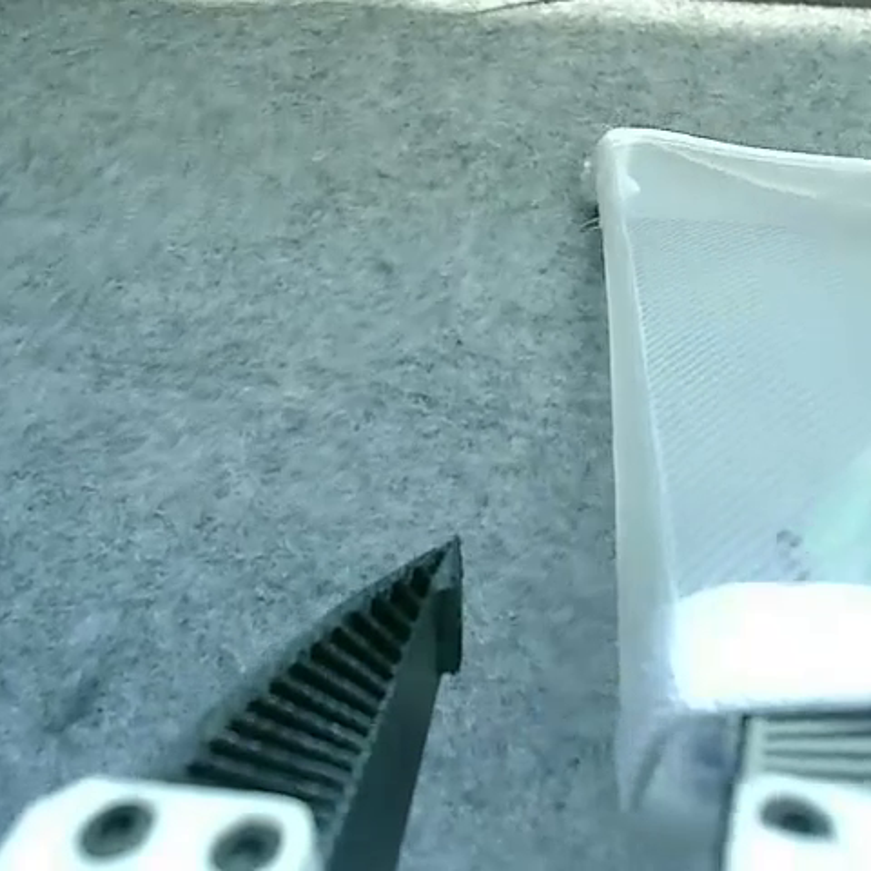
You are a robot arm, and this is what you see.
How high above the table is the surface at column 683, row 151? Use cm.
1.6 cm.
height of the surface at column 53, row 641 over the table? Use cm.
0.0 cm.
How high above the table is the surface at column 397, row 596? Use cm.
8.0 cm.
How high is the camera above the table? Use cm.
19.4 cm.
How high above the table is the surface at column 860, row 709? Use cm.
10.5 cm.
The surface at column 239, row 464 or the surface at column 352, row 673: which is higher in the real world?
The surface at column 352, row 673.
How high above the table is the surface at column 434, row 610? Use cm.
7.9 cm.
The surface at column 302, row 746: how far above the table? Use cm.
10.0 cm.
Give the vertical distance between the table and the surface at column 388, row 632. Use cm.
8.6 cm.
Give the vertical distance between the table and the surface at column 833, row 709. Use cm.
10.4 cm.
